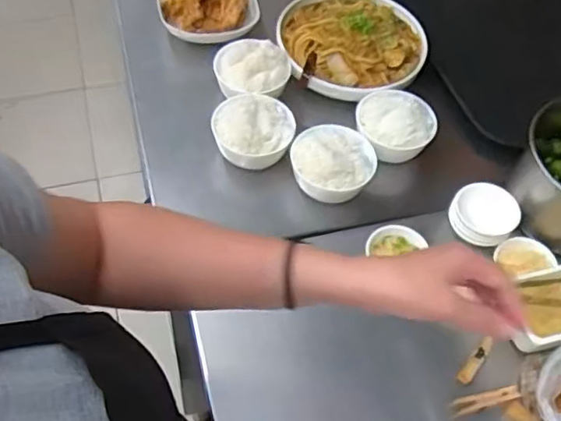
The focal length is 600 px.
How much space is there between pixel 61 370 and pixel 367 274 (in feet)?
0.752

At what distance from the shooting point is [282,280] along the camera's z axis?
0.439 metres

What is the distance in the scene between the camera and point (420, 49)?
0.894m

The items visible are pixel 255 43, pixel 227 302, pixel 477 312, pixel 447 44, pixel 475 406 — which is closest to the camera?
pixel 477 312

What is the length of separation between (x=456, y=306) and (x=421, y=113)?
43.0 centimetres

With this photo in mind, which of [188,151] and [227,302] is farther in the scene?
[188,151]

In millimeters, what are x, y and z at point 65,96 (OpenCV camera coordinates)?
(-760, -403, 2106)

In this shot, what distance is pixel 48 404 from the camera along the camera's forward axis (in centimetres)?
24.1

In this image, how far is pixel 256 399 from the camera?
63.9 cm

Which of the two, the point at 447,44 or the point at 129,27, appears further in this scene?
the point at 129,27

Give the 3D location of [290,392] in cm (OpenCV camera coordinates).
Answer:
(1.0, 19.4, 63.8)

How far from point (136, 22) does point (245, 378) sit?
866 mm

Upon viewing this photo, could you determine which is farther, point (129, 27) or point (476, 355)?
point (129, 27)

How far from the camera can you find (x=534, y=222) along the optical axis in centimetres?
72.2

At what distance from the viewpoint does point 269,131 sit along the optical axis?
76.4 cm

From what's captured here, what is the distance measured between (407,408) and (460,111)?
47.5cm

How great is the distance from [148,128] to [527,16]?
2.110ft

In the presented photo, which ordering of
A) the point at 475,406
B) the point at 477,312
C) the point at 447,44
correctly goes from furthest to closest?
1. the point at 447,44
2. the point at 475,406
3. the point at 477,312

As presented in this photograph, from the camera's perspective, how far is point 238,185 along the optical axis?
79.3 centimetres

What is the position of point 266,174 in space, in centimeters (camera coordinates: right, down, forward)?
(-1.9, -4.7, 78.3)

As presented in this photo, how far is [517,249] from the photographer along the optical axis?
70.9cm

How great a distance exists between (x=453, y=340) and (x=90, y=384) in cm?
46.7

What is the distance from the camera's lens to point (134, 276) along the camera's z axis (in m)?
0.447
